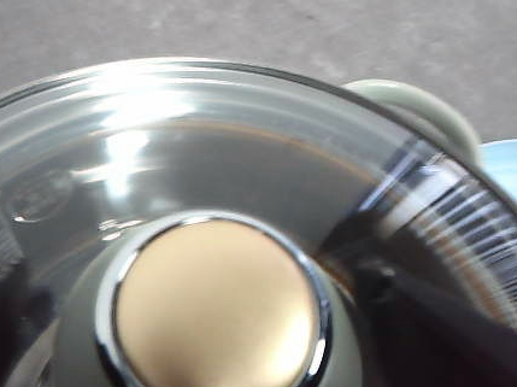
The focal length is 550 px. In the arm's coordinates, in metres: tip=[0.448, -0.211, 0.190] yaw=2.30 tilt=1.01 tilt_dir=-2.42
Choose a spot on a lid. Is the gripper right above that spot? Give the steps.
Lid: pixel (28, 186)
Spot straight below the gripper: (193, 274)
Gap right in the image ~ -0.053 m
Gap up in the image ~ 0.042 m
Image right, in the arm's axes = (cos(yaw), sin(yaw)) = (cos(2.30), sin(2.30)) = (-0.666, 0.746)
Image up, in the arm's axes = (-sin(yaw), cos(yaw)) = (-0.746, -0.666)
Move = gap right * image right + gap up * image up = -0.053 * (-0.666, 0.746) + 0.042 * (-0.746, -0.666) = (0.004, -0.068) m
Target = tip + move = (0.448, -0.211) + (0.004, -0.068) = (0.452, -0.279) m
Length of the move = sqrt(0.004**2 + (-0.068)**2) = 0.068 m
Lined up (within 0.02 m)? 0.068 >= 0.02, so no
